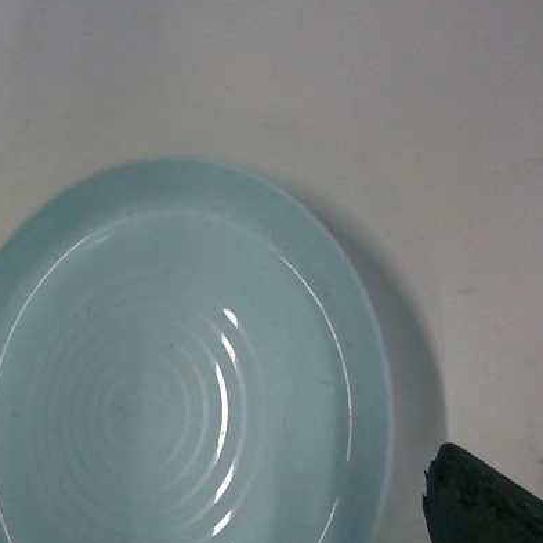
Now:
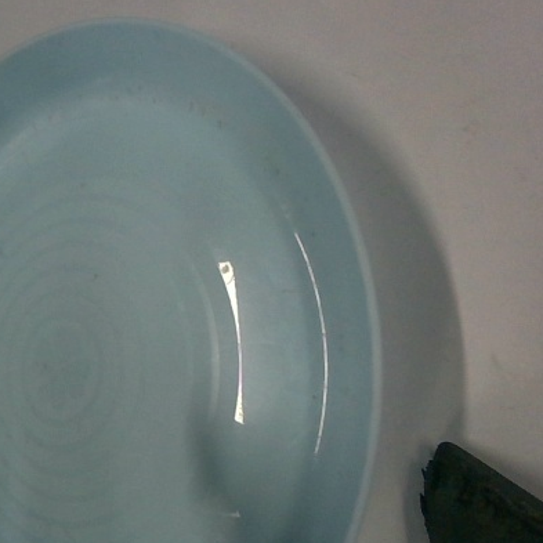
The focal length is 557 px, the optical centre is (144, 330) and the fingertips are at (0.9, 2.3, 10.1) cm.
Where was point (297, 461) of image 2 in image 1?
[319, 508]
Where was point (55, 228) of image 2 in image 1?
[140, 300]
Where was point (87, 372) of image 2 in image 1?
[156, 418]
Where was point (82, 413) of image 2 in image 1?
[147, 450]
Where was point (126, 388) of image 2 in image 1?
[187, 436]
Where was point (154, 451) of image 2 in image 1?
[205, 487]
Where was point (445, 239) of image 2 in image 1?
[442, 365]
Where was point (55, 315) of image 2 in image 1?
[133, 369]
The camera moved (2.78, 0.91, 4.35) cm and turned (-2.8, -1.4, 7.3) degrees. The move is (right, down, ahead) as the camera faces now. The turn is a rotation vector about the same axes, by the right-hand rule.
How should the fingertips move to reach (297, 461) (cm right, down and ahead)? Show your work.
Match in image 1: (319, 508)
Lens distortion: small
With the camera's turn undone = (319, 508) rotated by (2.8, 1.4, -7.3) degrees = (351, 456)
Shift in x = 351 − 297 = 54 px
Pixels from centre = 351 − 144 = 207 px
Depth = (focal length × move right − pixels from centre × move ahead) ÷ shift = (557 × 2.78 − 207 × 4.35) ÷ 54 = (1548.46 − 900.45) ÷ 54 = 648.01 ÷ 54 = 12.0 cm
Right of the camera = (x − centre x) × depth ÷ focal length = (297 − 144) × 12.0 ÷ 557 = 3.3 cm
Down from the camera = (y − centre y) × depth ÷ focal length = (461 − 330) × 12.0 ÷ 557 = 2.8 cm
From the fingertips = (right, down, depth) − fingertips = (3.3, 2.8, 12.0) − (0.9, 2.3, 10.1) = (2.4, 0.5, 1.9) cm
Would the fingertips close on that exact spot? maybe
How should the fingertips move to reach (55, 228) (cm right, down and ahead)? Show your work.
Match in image 1: (140, 300)
Lens distortion: small
With the camera's turn undone = (140, 300) rotated by (2.8, 1.4, -7.3) degrees = (148, 273)
Shift in x = 148 − 55 = 93 px
Pixels from centre = 148 − 144 = 4 px
Depth = (focal length × move right − pixels from centre × move ahead) ÷ shift = (557 × 2.78 − 4 × 4.35) ÷ 93 = (1548.46 − 17.4) ÷ 93 = 1531.06 ÷ 93 = 16.5 cm
Right of the camera = (x − centre x) × depth ÷ focal length = (55 − 144) × 16.5 ÷ 557 = -2.6 cm
Down from the camera = (y − centre y) × depth ÷ focal length = (228 − 330) × 16.5 ÷ 557 = -3.0 cm
From the fingertips = (right, down, depth) − fingertips = (-2.6, -3.0, 16.5) − (0.9, 2.3, 10.1) = (-3.5, -5.3, 6.4) cm
Would the fingertips close on that exact spot? no
